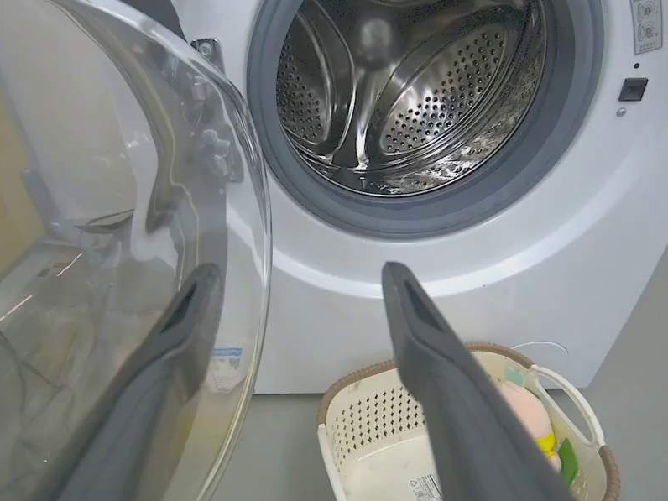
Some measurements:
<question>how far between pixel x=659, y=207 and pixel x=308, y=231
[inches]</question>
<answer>Approximately 15.4 in.</answer>
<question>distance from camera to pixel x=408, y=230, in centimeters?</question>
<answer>Around 49.6 cm.</answer>
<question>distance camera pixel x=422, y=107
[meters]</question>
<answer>The depth is 0.749 m.</answer>
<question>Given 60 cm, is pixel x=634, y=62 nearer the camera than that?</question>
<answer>yes</answer>
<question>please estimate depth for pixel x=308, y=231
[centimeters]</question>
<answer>The camera is 49.3 cm from pixel x=308, y=231.</answer>
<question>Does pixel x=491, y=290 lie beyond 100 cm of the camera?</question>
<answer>no</answer>
